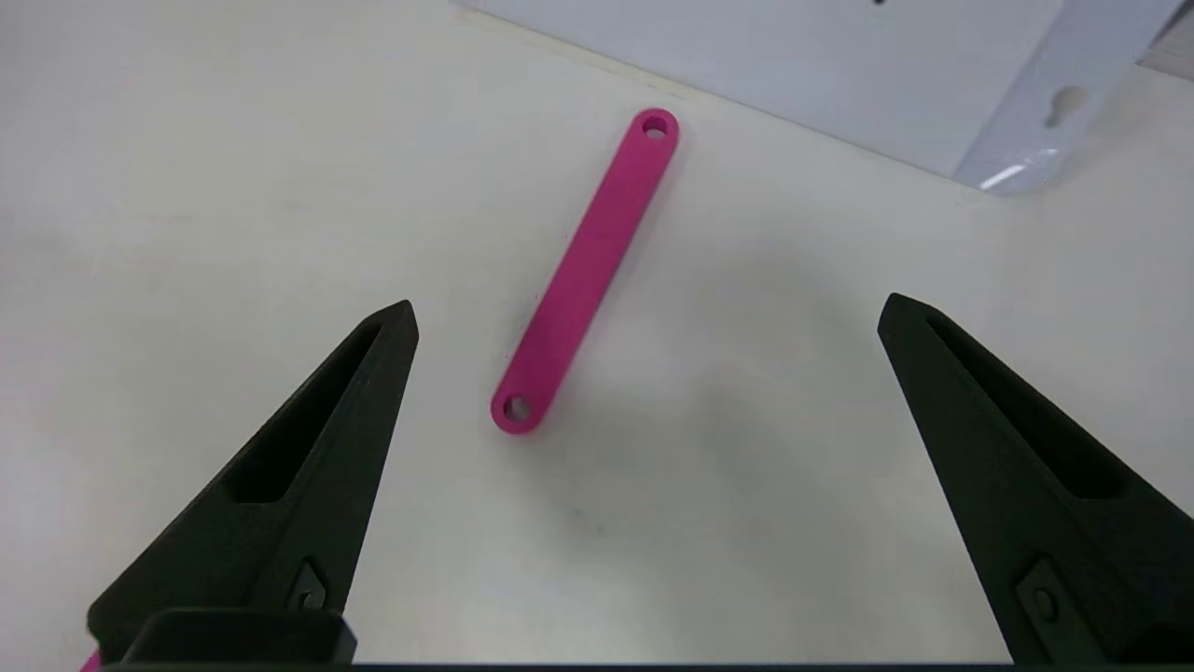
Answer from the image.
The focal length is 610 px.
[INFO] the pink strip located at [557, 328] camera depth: 8 inches
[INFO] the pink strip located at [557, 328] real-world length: 5 inches
